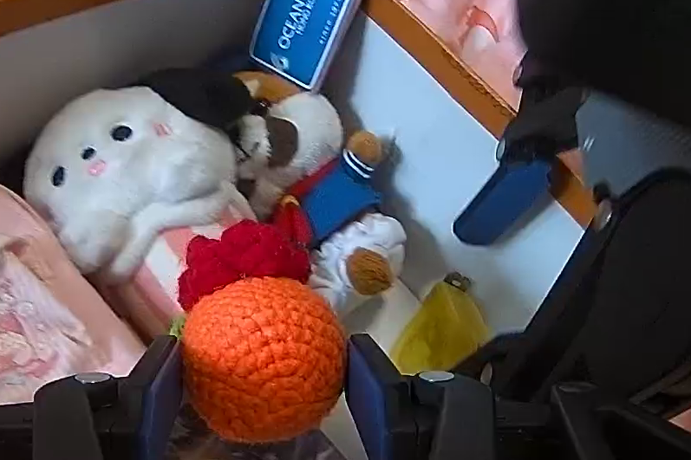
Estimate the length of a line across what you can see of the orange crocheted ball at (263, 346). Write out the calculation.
Real size ~ 3.5 cm
Endpoints: (259, 277), (269, 441)
Apparent size = sqrt((269 - 259)**2 + (441 - 277)**2) = 164 px
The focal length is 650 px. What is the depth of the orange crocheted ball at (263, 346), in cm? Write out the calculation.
Distance from the camera = focal length * real size / apparent size = 650 * 3.5 / 164 = 13.9 cm
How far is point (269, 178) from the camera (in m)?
0.251
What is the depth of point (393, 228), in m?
0.245
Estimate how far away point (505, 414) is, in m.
0.093
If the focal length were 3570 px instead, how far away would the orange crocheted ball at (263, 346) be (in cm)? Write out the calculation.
Distance from the camera = focal length * real size / apparent size = 3570 * 3.5 / 164 = 76.2 cm
